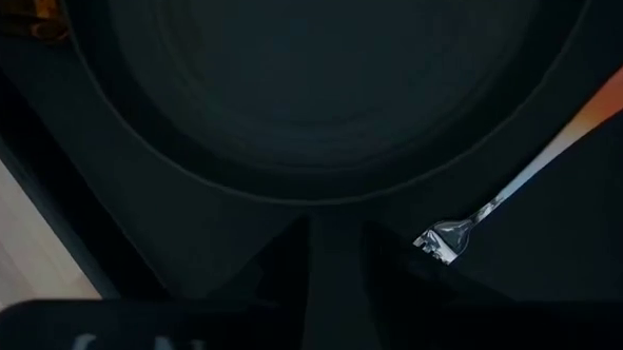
Who's farther from the camera here, the spot at (196, 294) or the spot at (97, 61)?
[A] the spot at (97, 61)
[B] the spot at (196, 294)
B
How far is the spot at (11, 219) to the spot at (579, 270)?
[A] 166.7 centimeters
[B] 76.0 centimeters
[C] 365.7 centimeters
[D] 34.6 centimeters
D
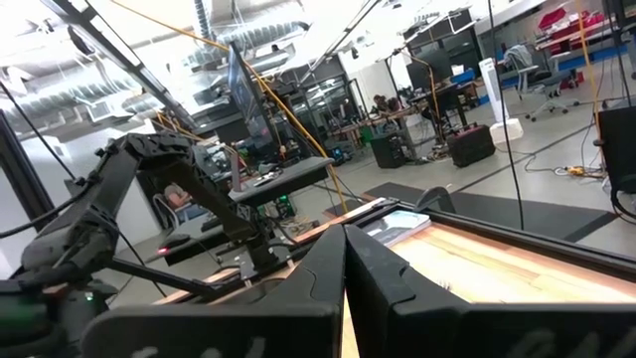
Who's farther from the camera here, the spot at (453, 216) or the spot at (411, 164)?
[A] the spot at (411, 164)
[B] the spot at (453, 216)
A
How far is the spot at (147, 32) to the spot at (411, 164)?
[A] 222.2 centimeters
[B] 388.5 centimeters
[C] 127.1 centimeters
[D] 72.7 centimeters
B
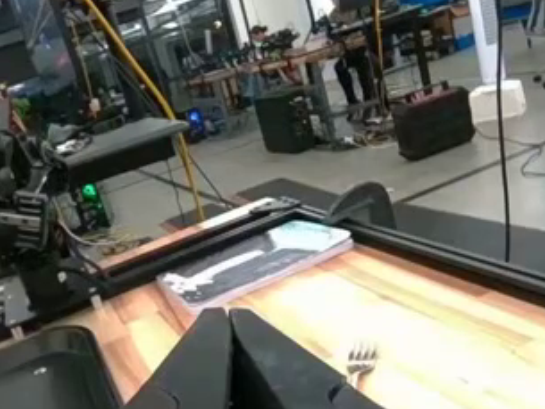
Who's farther from the camera here, the spot at (451, 227) or the spot at (229, 172)?
[A] the spot at (451, 227)
[B] the spot at (229, 172)
B
How far is the spot at (4, 408) to the spot at (265, 50)?
[A] 1023.4 centimeters
[B] 497.7 centimeters
B
